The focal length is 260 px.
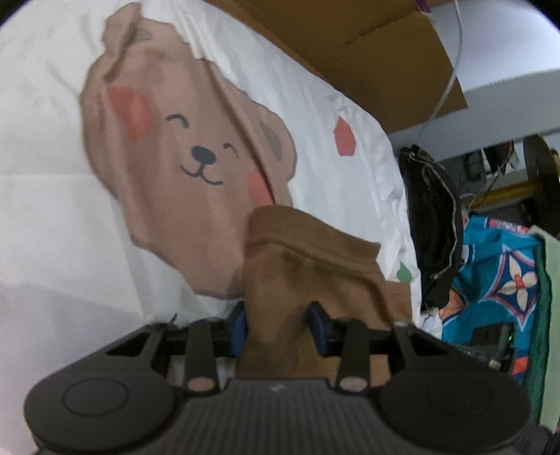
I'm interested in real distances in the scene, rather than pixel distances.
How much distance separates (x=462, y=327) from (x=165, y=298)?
73.4cm

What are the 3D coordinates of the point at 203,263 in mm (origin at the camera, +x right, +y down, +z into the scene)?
(-41, 10, 141)

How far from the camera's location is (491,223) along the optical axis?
21.36 inches

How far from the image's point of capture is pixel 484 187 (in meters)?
0.79

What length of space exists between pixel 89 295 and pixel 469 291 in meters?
0.79

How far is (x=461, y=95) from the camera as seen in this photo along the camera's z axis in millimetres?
339

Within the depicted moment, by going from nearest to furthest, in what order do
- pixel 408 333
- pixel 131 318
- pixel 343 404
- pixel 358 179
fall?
pixel 343 404 → pixel 408 333 → pixel 131 318 → pixel 358 179

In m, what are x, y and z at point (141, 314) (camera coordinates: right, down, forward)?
(-0.065, 0.033, 0.110)

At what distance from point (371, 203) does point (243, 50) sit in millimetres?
252

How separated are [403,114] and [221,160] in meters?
0.48

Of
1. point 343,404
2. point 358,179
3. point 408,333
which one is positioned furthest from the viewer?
point 358,179

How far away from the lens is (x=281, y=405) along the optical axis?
51 mm

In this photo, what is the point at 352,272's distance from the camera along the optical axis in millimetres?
195

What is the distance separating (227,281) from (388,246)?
27.7 centimetres

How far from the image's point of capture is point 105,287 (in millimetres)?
100

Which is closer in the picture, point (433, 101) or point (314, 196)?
point (314, 196)

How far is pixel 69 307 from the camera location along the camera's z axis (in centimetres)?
8.5

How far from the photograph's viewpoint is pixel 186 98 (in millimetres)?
143

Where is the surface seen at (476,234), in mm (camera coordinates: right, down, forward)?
(537, -30, 541)

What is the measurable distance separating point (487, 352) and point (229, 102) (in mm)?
411

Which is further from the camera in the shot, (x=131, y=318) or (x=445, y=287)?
(x=445, y=287)

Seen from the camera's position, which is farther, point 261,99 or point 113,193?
point 261,99

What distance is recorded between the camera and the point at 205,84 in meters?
0.16
